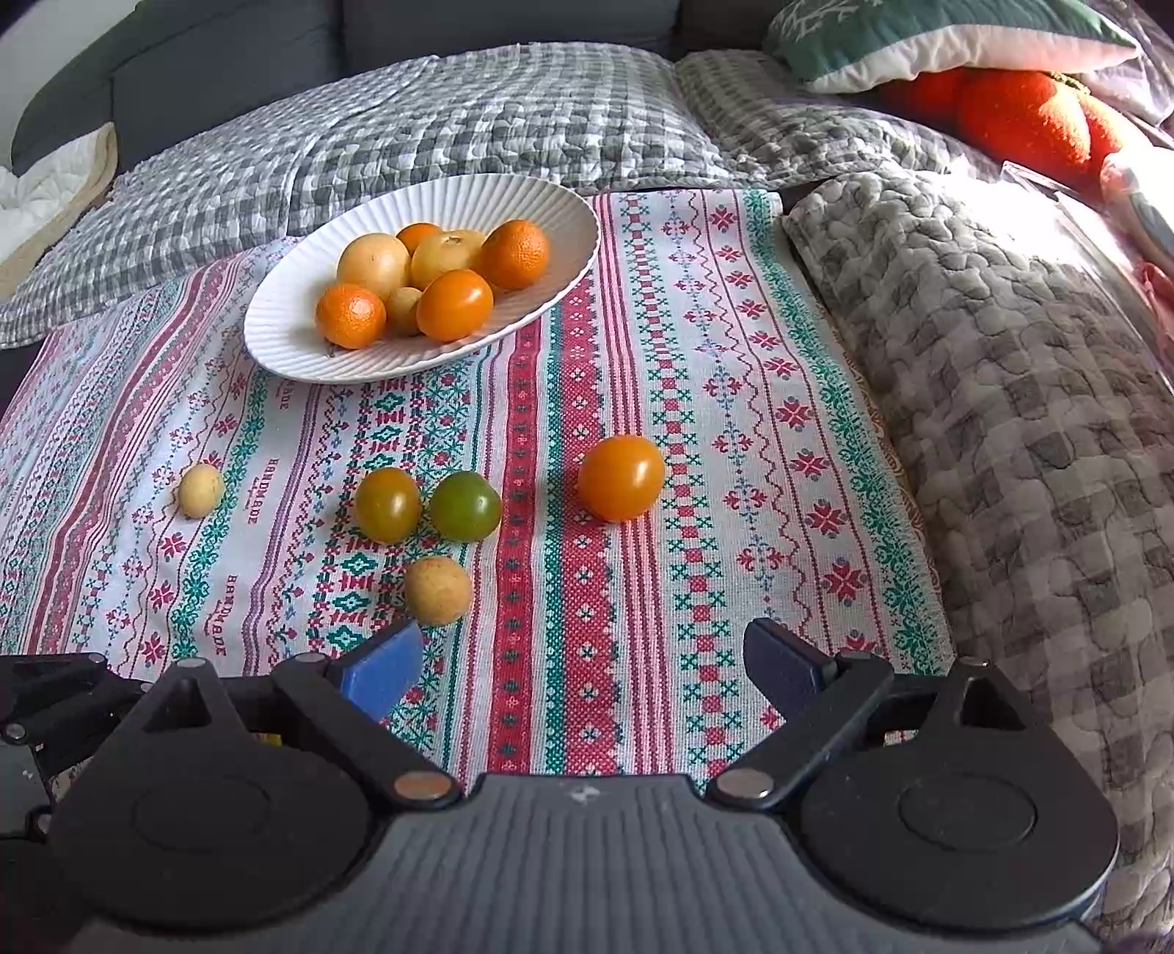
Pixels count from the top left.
Question: Once the picture is given a quarter turn to the right, is the green tomato at (464, 505) positioned higher or lower than the pale small fruit at (199, 489)?
Answer: Lower

Question: Name the side of the pale small fruit at (199, 489) where the orange tomato at (621, 478) is, right or left.
Answer: Right

Question: For the shortest reach from an image edge to the yellow-green tomato at (388, 503), should the arm enter from the left or right edge?
Answer: Left

